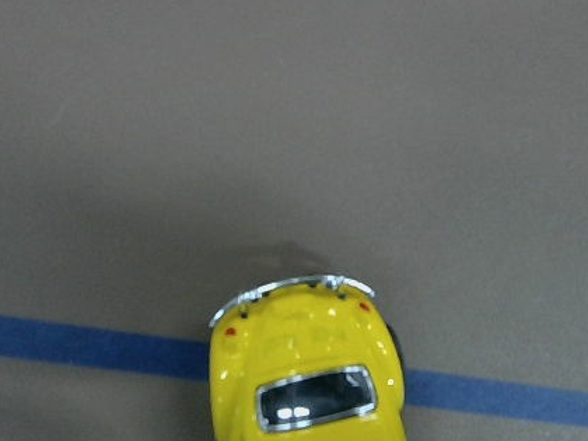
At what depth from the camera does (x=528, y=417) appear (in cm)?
18.1

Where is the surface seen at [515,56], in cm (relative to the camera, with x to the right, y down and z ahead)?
(6.1, -4.5, 17.6)

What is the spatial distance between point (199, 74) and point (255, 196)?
0.03 meters

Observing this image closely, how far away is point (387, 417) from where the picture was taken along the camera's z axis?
143mm

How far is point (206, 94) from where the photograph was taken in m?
0.17

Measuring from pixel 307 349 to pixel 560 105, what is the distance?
0.10 m

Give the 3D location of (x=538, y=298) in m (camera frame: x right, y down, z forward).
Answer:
(0.069, 0.022, 0.180)

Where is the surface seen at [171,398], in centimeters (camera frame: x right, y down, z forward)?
(-3.2, 4.6, 16.9)

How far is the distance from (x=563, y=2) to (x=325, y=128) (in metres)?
0.08

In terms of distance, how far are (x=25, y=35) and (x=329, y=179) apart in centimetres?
8.3

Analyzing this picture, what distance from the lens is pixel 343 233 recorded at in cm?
17.2

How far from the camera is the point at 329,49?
0.17 metres

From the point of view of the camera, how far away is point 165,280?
168 millimetres

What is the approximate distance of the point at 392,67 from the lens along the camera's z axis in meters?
0.17

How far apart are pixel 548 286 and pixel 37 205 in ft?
0.45

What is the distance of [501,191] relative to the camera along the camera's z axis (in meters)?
0.18

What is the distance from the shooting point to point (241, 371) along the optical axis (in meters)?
0.15

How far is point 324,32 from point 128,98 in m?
0.05
